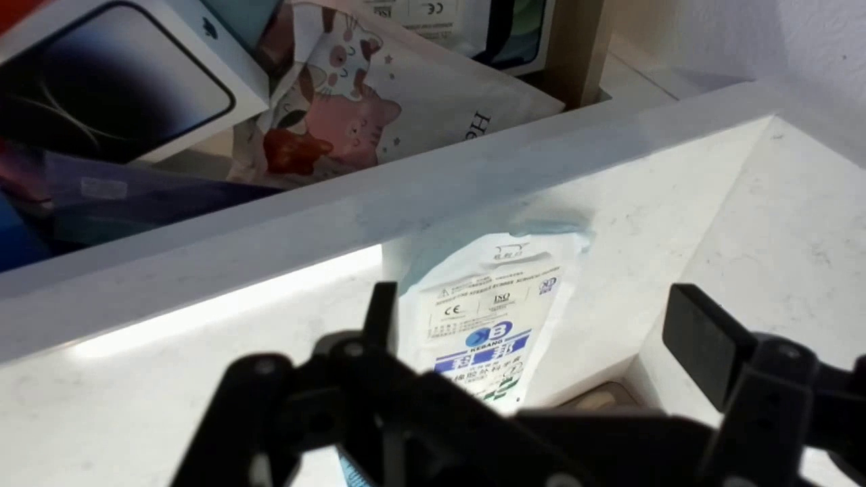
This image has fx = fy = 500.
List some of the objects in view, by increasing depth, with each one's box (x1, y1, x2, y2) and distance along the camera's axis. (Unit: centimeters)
white smartphone box: [0, 0, 269, 163]; 25.6 cm
pink cartoon mask packet: [228, 0, 564, 189]; 31.2 cm
white medical mask packet: [397, 231, 591, 415]; 31.4 cm
brown cardboard box: [522, 0, 613, 110]; 36.6 cm
white smartphone box: [503, 0, 556, 76]; 39.1 cm

